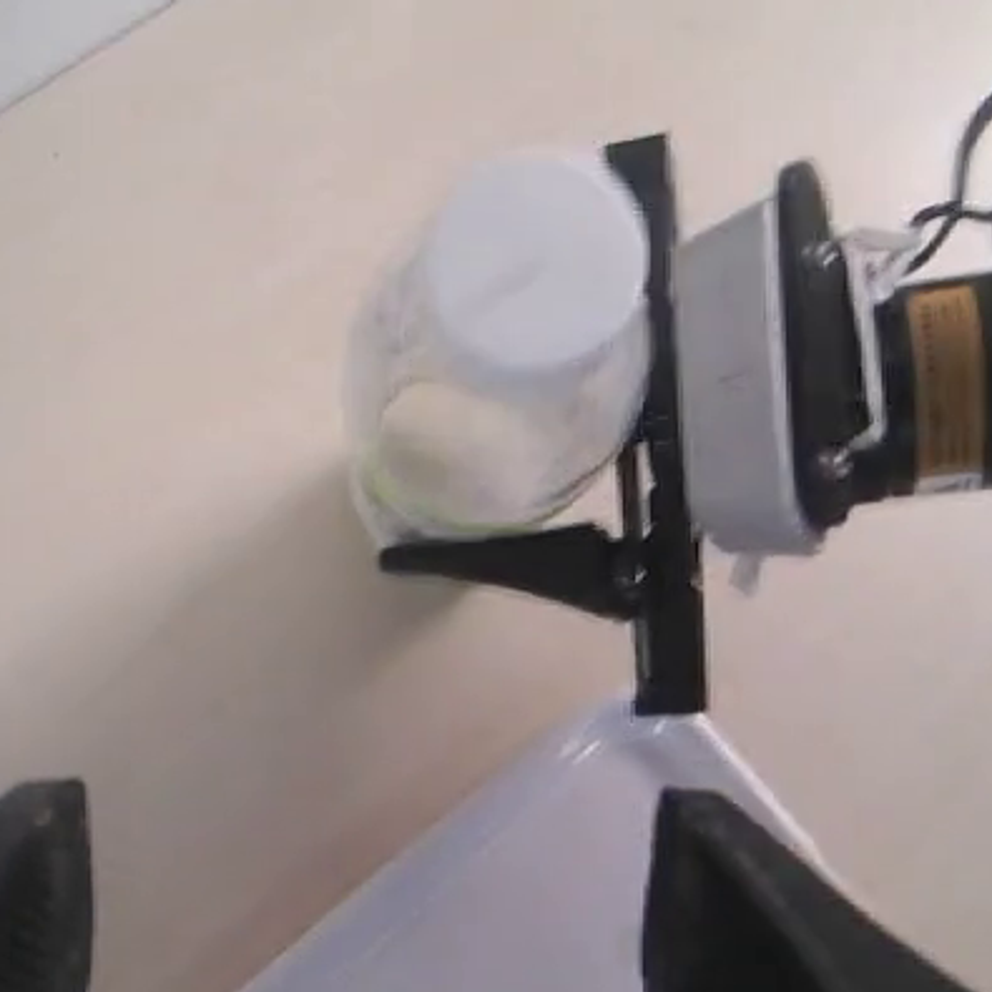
left shift needed to align gripper with the label? (Y/N)
N
What move do the gripper fingers need, in their own frame, to reach the white bottle cap? Use m. Just the number. Use signs: + is right and down and forward.
+0.025, -0.035, +0.097
Up or down from the gripper's aim in the wrist cam: how far to the label? Use m. Just the number. Count down as positive.
-0.019
Teleop check — nudging the hand 0.3 m forward, would it still be short of the label? (Y/N)
N
